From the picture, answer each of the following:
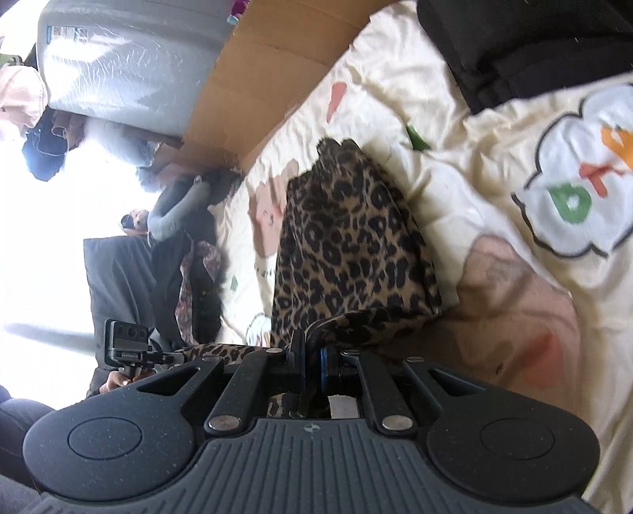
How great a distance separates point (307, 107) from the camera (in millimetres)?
517

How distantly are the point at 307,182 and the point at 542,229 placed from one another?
0.280m

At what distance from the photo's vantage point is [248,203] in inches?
25.71

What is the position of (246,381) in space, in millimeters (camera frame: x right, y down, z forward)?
(-18, 29, 72)

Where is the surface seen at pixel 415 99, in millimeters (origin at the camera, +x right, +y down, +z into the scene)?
(108, -186, 267)

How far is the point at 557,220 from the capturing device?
13.7cm

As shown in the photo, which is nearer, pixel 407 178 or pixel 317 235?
pixel 407 178

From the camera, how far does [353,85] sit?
14.85 inches

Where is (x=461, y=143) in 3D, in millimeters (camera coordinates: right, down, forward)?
(127, -111, 218)

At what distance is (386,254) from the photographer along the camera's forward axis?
25.0 centimetres

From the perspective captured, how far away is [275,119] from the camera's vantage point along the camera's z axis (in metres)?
0.679

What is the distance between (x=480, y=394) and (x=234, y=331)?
614mm

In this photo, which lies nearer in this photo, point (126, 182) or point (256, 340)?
point (256, 340)

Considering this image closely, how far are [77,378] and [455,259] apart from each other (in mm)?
1305

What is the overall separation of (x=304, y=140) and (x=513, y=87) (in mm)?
392

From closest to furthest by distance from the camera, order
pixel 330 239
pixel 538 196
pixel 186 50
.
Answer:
pixel 538 196 < pixel 330 239 < pixel 186 50

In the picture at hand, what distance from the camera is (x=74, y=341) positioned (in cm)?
85.5

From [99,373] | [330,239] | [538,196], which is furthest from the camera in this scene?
[99,373]

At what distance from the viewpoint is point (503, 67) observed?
15.6 centimetres

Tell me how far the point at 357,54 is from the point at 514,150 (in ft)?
1.048

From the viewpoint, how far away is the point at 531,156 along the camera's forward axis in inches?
6.32

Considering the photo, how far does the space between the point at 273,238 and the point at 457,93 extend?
1.301 ft

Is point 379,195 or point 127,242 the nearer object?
point 379,195
